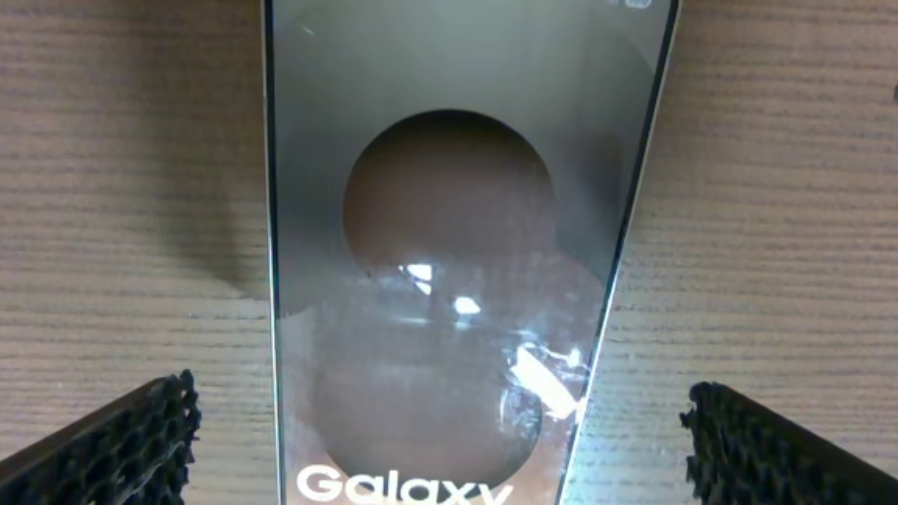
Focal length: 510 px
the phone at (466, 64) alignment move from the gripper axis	0.3 centimetres right; 5.7 centimetres up
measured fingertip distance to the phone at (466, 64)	6.9 centimetres
